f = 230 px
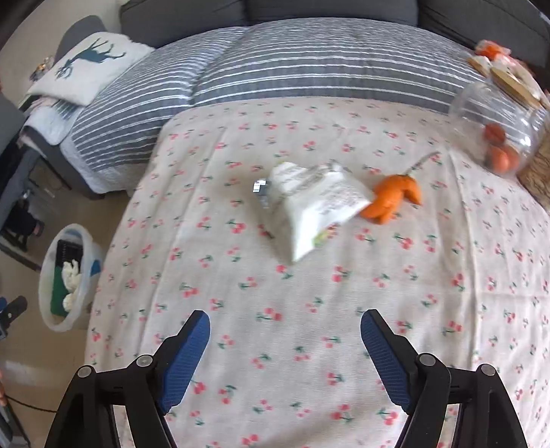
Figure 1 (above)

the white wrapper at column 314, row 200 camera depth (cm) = 18.9
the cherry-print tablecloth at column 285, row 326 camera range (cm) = 17.0
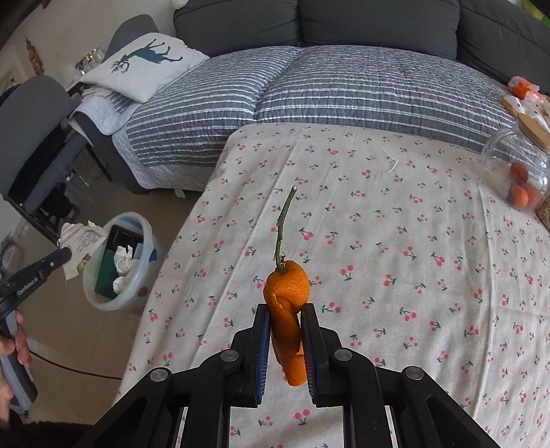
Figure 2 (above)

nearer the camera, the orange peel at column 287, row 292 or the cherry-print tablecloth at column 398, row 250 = orange peel
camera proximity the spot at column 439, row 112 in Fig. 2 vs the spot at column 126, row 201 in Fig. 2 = spot at column 439, row 112 in Fig. 2
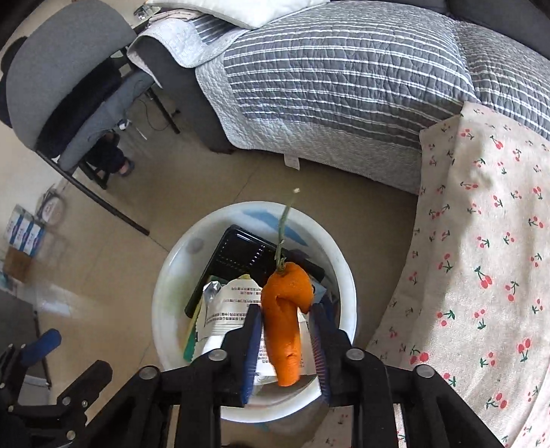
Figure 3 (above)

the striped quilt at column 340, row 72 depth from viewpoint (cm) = 29.1
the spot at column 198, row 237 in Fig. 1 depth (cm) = 22.5
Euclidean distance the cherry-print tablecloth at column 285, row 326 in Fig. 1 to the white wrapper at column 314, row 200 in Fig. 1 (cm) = 10.3
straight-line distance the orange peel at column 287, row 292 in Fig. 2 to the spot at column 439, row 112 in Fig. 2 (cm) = 41.5
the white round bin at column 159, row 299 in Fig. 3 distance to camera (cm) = 20.0
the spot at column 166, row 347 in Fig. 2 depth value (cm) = 22.0
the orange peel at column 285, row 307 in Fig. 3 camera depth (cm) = 12.0
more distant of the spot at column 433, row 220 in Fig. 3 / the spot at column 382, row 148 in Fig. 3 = spot at column 382, row 148 in Fig. 3
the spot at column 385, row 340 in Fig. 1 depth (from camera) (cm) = 7.5
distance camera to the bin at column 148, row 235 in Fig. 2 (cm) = 34.2
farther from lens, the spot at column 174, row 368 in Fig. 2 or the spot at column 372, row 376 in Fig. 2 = spot at column 174, row 368 in Fig. 2
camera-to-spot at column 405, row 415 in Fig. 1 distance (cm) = 11.2
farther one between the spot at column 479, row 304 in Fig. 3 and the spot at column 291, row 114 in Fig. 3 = spot at column 291, row 114 in Fig. 3
